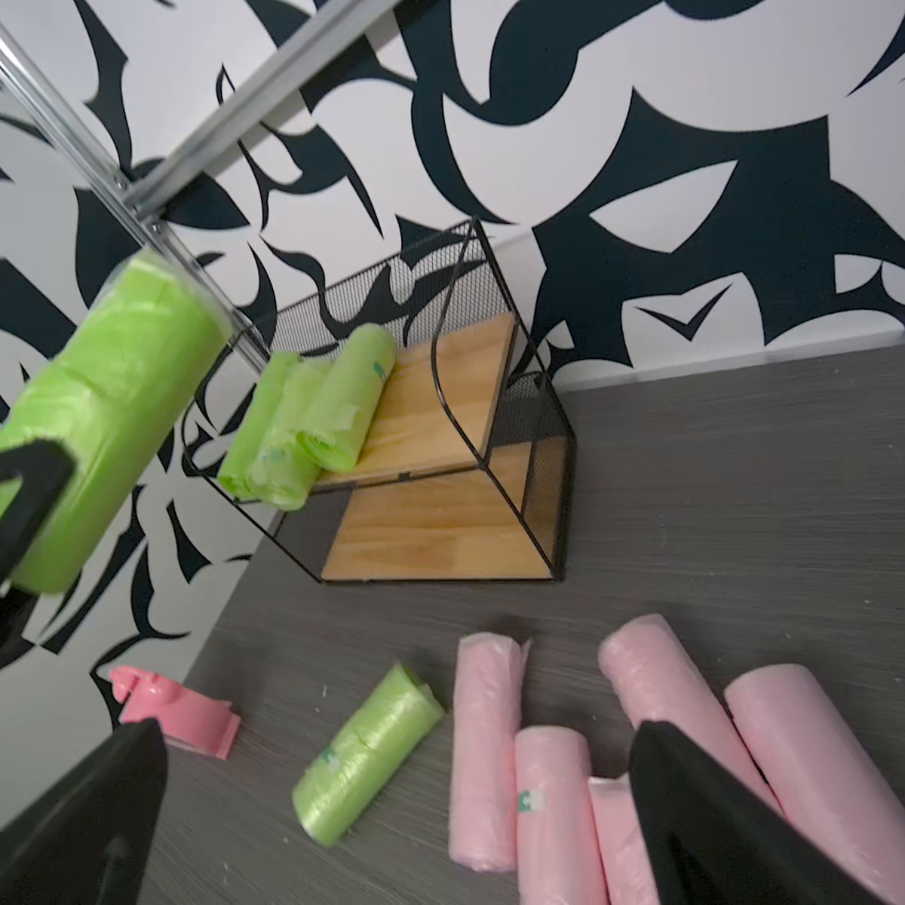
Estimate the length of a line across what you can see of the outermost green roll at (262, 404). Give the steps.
Real size ≈ 15.2 cm
Opposite edges: (232, 496), (280, 351)
Apparent size = √((280 - 232)² + (496 - 351)²) = 153 px
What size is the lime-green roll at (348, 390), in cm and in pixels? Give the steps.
Real size ≈ 13.5 cm
Opposite edges: (320, 465), (374, 324)
Apparent size = √((374 - 320)² + (465 - 324)²) = 151 px
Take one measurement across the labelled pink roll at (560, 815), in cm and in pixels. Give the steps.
Real size ≈ 4.5 cm
Opposite edges: (517, 818), (593, 814)
Apparent size = √((593 - 517)² + (818 - 814)²) = 76 px
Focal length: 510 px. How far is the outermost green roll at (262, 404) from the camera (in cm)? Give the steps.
Distance from the camera = focal length × real size / apparent size = 510 × 15.2 / 153 = 50.7 cm
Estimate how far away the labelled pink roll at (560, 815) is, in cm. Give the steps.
Distance from the camera = focal length × real size / apparent size = 510 × 4.5 / 76 = 30.2 cm
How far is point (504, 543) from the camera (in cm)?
49.1
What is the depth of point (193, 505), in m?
0.747
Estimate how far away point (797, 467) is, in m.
0.402
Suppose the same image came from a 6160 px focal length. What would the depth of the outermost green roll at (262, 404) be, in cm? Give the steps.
Distance from the camera = focal length × real size / apparent size = 6160 × 15.2 / 153 = 612.0 cm
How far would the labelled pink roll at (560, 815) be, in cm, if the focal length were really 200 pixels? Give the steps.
Distance from the camera = focal length × real size / apparent size = 200 × 4.5 / 76 = 11.8 cm
